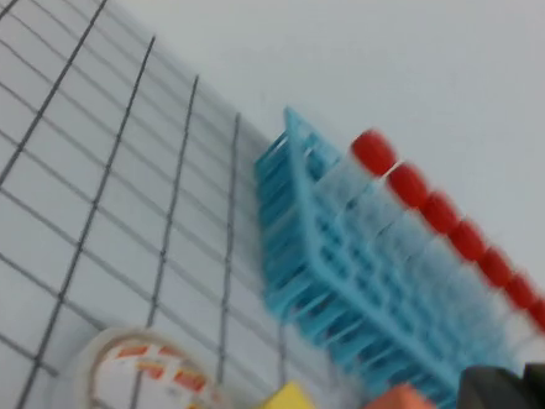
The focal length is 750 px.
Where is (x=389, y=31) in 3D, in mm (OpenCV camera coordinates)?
(99, -146, 650)

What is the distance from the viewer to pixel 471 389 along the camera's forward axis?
4.35 inches

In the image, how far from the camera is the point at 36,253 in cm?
32.9

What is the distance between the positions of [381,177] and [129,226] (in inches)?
7.16

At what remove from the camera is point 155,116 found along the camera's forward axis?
0.531 metres

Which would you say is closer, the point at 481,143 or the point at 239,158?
the point at 239,158

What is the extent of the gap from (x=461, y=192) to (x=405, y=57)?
0.500 ft

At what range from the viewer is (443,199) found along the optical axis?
1.725 ft

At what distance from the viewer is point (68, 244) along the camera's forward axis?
35.2 centimetres

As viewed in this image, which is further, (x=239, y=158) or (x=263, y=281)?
(x=239, y=158)

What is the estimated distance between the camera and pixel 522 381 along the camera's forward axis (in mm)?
107

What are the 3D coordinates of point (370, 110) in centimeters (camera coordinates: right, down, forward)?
(8.8, -8.5, 68.8)

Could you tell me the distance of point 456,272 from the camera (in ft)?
1.836

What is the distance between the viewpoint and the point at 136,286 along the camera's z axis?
0.373 metres

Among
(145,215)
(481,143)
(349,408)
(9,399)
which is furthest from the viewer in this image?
(481,143)

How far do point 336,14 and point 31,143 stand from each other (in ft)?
1.105

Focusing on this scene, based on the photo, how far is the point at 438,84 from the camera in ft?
2.226

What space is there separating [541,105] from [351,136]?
0.169 meters

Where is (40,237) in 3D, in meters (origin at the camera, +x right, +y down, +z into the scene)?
(-0.106, 0.015, 0.338)

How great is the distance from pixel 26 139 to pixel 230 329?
150 millimetres

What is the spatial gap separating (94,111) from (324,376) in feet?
0.717

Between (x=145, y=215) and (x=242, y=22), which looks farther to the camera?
(x=242, y=22)

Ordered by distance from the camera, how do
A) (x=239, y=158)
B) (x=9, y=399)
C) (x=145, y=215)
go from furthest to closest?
1. (x=239, y=158)
2. (x=145, y=215)
3. (x=9, y=399)
